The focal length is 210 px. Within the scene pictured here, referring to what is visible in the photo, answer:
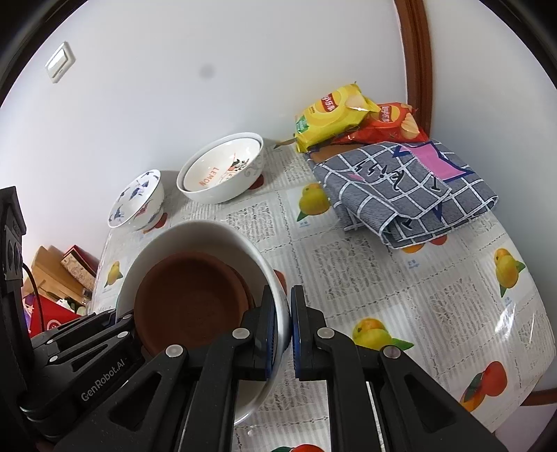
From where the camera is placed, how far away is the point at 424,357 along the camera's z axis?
175 mm

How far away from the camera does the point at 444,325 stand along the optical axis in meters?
0.185

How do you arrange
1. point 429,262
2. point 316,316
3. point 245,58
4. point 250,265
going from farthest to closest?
point 245,58 → point 429,262 → point 250,265 → point 316,316

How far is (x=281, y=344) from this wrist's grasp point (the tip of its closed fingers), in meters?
0.048

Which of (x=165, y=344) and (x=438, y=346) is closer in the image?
(x=165, y=344)

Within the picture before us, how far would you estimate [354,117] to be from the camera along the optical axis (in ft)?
1.093

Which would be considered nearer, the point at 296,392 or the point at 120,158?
the point at 296,392

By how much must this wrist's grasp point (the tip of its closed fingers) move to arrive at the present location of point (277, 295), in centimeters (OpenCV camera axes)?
(-0.4, -1.0, -3.5)

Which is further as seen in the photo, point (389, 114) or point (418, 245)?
point (389, 114)

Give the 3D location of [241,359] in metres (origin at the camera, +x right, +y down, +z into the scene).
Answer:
(-0.015, 0.045, 0.068)

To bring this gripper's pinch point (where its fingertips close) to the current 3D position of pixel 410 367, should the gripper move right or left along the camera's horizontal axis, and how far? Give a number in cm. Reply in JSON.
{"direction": "right", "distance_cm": 4.3}

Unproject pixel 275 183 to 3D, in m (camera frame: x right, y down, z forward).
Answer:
(-0.015, -0.104, 0.404)

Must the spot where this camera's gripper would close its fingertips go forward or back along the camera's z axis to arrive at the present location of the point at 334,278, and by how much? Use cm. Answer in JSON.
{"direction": "forward", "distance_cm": 13.7}

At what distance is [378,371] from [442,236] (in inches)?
10.75

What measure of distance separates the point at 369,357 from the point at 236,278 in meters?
0.079

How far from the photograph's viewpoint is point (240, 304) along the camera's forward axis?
0.357ft

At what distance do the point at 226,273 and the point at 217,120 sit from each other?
1.448 feet

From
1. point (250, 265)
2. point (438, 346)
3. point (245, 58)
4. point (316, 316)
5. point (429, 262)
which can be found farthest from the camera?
point (245, 58)

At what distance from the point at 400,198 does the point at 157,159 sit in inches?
21.29

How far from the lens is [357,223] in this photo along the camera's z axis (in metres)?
0.280

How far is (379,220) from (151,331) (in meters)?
0.231

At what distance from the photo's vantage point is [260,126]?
0.460 metres

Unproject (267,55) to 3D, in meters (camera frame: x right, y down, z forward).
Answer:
(-0.032, -0.385, 0.332)

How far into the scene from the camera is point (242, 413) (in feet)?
0.242

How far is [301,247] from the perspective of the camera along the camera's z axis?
0.305 metres

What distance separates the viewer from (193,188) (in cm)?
41.6

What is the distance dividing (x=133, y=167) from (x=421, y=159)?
2.128 feet
